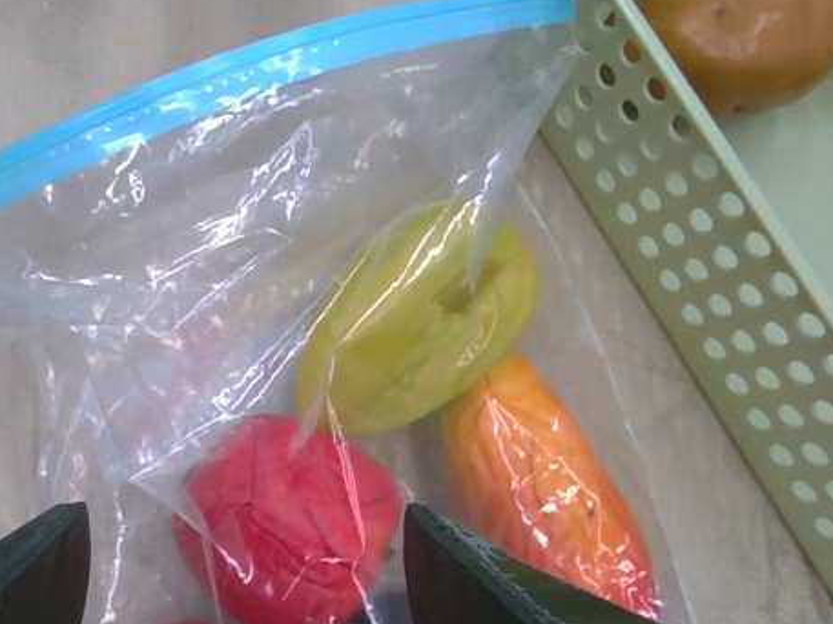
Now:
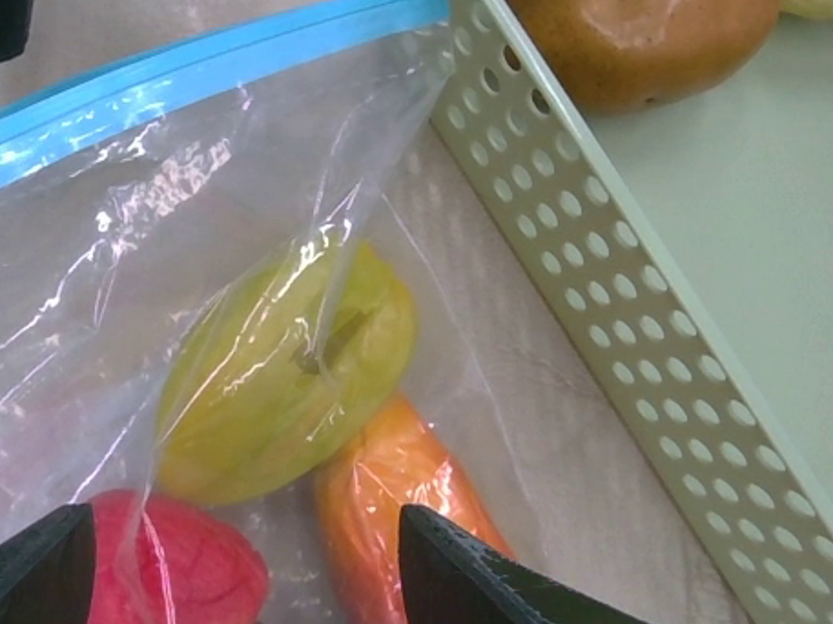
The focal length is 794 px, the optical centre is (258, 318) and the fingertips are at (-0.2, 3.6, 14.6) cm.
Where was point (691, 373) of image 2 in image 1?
[789, 334]
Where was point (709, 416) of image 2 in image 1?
[804, 377]
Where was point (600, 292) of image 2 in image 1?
[698, 268]
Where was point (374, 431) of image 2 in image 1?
[499, 375]
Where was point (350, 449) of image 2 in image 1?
[479, 387]
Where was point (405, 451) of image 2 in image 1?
[529, 394]
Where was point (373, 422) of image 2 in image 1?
[499, 367]
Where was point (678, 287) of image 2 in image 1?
[787, 248]
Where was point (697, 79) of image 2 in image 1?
[780, 91]
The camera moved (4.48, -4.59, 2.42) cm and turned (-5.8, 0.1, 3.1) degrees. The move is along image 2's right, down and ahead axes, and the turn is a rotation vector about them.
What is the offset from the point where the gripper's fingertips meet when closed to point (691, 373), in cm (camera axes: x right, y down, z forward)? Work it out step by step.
Match in image 1: (789, 334)
Lens distortion: small
Without the rotation = (789, 334) rotated by (5.8, -0.1, -3.1) degrees = (788, 225)
Disparity in y = 225 - 373 = -148 px
Pixels from centre = 225 - 318 = -93 px
Depth = (focal length * move down - pixels from centre * move ahead) / disparity = (794 * (-4.59) - (-93) * 2.42) / (-148) = (-3644.46 - (-225.06)) / (-148) = -3419.4 / (-148) = 23.1 cm
Right of the camera = (x - centre x) * depth / focal length = (691 - 258) * 23.1 / 794 = 12.6 cm
Down from the camera = (y - centre y) * depth / focal length = (373 - 318) * 23.1 / 794 = 1.6 cm
Offset = (right, down, depth) - fingertips = (12.6, 1.6, 23.1) - (-0.2, 3.6, 14.6) = (12.8, -2.0, 8.5) cm
Is that point where the fingertips would close? no
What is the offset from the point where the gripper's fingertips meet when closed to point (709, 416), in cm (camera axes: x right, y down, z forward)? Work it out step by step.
Match in image 1: (804, 377)
Lens distortion: small
Without the rotation = (804, 377) rotated by (5.8, -0.1, -3.1) degrees = (802, 267)
Disparity in y = 267 - 416 = -149 px
Pixels from centre = 267 - 318 = -51 px
Depth = (focal length * move down - pixels from centre * move ahead) / disparity = (794 * (-4.59) - (-51) * 2.42) / (-149) = (-3644.46 - (-123.42)) / (-149) = -3521.04 / (-149) = 23.6 cm
Right of the camera: about 13.6 cm
Down from the camera: about 2.9 cm
Offset = (right, down, depth) - fingertips = (13.6, 2.9, 23.6) - (-0.2, 3.6, 14.6) = (13.8, -0.7, 9.0) cm
Is that point where the fingertips would close? no
